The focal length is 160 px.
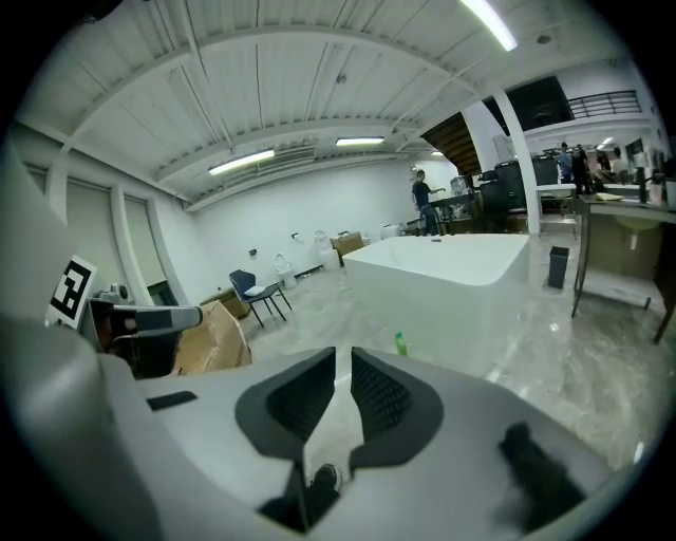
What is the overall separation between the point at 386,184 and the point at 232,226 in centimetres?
486.7

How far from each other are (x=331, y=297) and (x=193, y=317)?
223.1 cm

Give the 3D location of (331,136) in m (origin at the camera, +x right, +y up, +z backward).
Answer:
(-0.202, 3.121, -3.115)

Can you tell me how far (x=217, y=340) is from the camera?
3.090 ft

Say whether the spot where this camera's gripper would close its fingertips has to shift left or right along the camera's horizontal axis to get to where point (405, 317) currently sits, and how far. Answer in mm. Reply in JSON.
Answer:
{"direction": "right", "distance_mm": 455}

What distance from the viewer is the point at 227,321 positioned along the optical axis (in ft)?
4.078

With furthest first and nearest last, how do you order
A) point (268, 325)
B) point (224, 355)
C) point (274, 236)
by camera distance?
point (274, 236) > point (268, 325) > point (224, 355)

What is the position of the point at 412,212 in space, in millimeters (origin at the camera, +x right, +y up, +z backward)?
(2667, 2089, -5394)

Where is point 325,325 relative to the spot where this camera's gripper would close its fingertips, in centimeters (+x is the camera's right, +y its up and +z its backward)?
(-14.3, -55.5, -156.3)

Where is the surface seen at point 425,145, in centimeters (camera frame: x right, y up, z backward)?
(291.3, 425.3, -425.6)

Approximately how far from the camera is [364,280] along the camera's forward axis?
1457mm

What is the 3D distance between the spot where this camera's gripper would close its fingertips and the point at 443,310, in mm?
780

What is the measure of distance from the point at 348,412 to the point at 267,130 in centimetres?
373.7

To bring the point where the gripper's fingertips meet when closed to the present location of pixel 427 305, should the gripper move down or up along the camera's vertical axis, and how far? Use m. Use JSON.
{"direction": "down", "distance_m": 0.140}

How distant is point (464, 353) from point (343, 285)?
2.129m

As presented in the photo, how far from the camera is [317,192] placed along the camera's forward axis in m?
4.262

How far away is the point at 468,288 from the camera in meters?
0.520

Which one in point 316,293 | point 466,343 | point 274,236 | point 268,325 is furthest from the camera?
point 274,236

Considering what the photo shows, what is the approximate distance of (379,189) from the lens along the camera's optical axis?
488.3 cm

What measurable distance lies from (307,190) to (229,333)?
13.370ft

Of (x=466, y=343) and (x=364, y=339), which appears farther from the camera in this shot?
(x=364, y=339)

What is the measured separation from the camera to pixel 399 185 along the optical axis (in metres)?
5.110

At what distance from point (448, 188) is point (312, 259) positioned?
623.5cm

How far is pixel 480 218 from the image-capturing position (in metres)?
2.622

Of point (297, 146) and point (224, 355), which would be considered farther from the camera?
point (297, 146)

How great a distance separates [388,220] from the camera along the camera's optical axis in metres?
5.093

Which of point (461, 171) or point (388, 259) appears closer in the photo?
point (388, 259)
